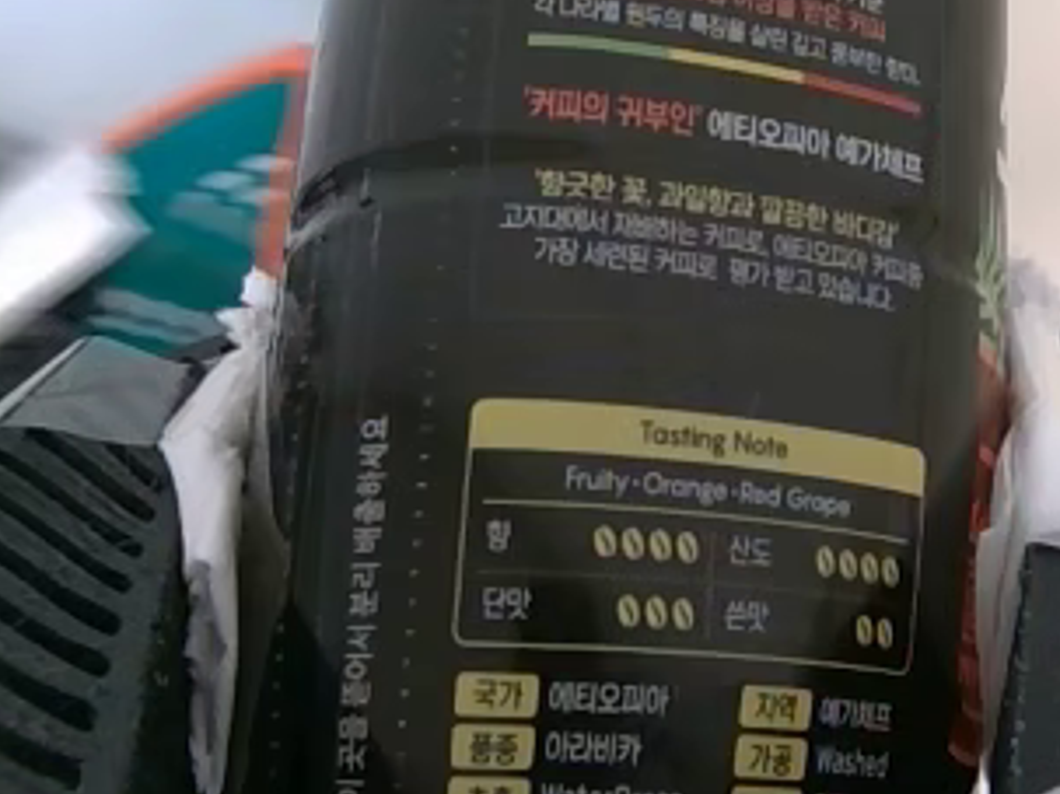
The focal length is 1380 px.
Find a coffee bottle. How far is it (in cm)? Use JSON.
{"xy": [645, 292], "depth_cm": 9.2}
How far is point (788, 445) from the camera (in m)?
0.09
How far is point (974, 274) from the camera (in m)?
0.10
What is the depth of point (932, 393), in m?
0.10
